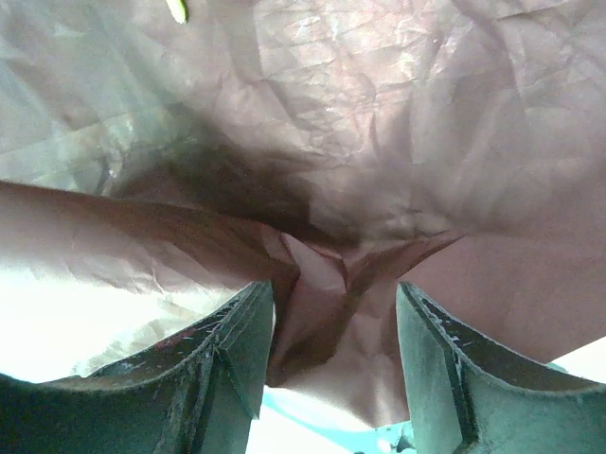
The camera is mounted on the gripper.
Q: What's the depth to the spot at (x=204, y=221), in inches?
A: 6.9 in
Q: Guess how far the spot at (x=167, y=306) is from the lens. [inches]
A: 6.3 in
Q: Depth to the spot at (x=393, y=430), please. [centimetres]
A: 24.3 cm
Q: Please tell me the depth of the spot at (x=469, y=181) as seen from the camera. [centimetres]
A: 14.6 cm
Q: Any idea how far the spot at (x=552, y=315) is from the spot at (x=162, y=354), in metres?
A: 0.126 m
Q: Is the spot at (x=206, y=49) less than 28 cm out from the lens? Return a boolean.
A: true
